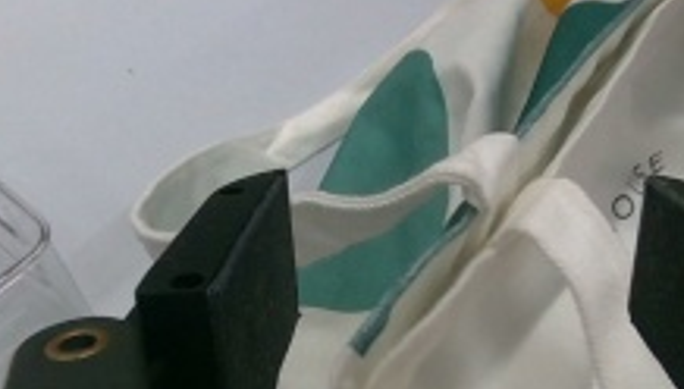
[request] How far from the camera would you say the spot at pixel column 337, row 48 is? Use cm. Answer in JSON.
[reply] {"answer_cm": 37.6}
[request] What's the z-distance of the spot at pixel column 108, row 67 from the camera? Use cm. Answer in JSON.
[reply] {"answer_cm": 36.1}
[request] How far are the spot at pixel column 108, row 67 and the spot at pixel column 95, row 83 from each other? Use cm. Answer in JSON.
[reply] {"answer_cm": 1.2}
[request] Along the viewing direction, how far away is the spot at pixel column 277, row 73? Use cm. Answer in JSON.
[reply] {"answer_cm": 36.2}
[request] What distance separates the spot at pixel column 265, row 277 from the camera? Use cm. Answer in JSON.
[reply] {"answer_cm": 9.5}
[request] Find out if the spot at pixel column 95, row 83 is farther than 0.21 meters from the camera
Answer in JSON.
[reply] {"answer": true}
